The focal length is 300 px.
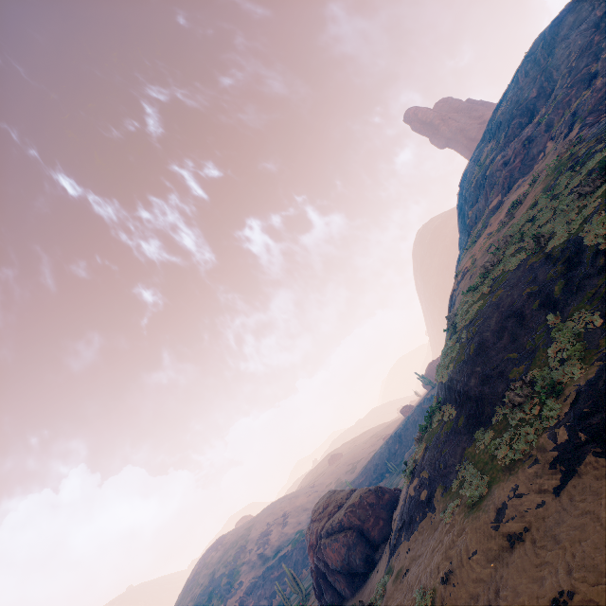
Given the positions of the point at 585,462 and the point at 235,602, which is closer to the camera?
the point at 585,462

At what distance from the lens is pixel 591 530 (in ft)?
20.1

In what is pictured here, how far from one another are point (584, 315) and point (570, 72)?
35674 mm

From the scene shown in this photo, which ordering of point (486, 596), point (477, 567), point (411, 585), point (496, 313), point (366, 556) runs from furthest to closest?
point (366, 556) → point (496, 313) → point (411, 585) → point (477, 567) → point (486, 596)

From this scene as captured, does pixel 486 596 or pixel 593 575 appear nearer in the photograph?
pixel 593 575

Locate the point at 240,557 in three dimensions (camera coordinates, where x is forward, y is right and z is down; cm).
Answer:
(6600, -1372, 5538)

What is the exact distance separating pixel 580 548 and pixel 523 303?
9.68m

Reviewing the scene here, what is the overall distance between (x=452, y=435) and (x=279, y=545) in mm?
65072

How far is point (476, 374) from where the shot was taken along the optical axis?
13.6 metres

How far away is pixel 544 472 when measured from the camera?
324 inches

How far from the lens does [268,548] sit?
63.2 meters

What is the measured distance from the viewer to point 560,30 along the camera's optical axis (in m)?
35.8

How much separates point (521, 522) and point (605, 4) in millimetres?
48213

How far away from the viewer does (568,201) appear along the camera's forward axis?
15109 mm

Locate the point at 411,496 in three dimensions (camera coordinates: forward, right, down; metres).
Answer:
(14.57, 5.21, 9.31)

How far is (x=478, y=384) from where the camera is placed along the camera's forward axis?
43.6ft

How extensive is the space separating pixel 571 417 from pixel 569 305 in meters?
4.73

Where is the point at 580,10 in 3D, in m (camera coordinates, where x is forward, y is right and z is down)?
(33.28, 30.53, -32.09)

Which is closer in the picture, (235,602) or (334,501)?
(334,501)

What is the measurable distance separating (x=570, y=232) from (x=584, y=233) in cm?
109

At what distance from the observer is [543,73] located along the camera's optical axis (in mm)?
36062

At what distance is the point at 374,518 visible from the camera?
1822 centimetres

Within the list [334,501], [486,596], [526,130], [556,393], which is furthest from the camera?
[526,130]
